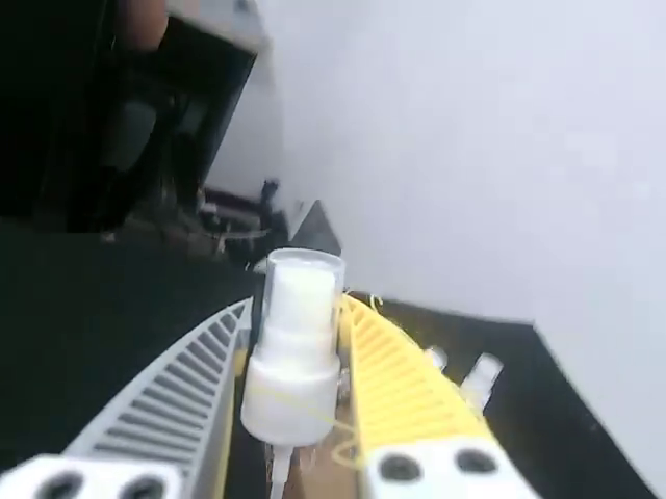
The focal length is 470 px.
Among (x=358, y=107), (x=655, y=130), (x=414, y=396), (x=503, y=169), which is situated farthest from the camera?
(x=358, y=107)

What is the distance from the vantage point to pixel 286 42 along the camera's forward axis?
1.225 meters

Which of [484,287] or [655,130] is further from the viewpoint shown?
[484,287]

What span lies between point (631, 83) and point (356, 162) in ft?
1.905

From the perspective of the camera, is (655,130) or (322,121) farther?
(322,121)

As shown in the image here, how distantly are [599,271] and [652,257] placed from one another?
7.3cm

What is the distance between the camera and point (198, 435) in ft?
0.278

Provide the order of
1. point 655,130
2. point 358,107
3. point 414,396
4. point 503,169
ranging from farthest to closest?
point 358,107
point 503,169
point 655,130
point 414,396

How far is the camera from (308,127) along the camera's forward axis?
122.0 centimetres

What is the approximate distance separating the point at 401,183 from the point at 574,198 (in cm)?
37.5

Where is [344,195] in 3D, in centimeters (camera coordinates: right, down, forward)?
(6.0, -11.5, 116.8)

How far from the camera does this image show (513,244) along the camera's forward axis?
0.827 m

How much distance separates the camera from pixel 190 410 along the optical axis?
0.295 feet

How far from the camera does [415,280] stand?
1006mm

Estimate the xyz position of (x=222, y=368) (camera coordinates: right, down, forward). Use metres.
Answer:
(-0.021, 0.027, 0.103)

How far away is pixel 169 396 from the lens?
0.301 ft

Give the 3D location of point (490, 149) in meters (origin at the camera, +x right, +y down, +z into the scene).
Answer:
(0.311, -0.171, 0.868)

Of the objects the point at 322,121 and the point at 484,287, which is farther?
the point at 322,121

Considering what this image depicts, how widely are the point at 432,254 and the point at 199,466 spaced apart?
92.5 centimetres

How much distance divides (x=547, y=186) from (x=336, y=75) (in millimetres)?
588

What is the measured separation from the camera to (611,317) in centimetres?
69.0

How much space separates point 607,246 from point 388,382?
0.726 m

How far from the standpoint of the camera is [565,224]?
753 millimetres
